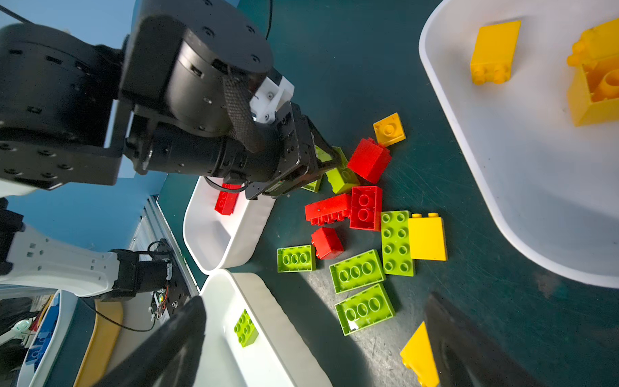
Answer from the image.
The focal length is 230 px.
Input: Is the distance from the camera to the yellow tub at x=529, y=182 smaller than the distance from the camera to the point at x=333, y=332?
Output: yes
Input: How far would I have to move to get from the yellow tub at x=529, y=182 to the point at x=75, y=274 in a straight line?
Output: about 644 mm
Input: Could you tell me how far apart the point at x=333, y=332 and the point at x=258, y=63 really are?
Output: about 289 mm
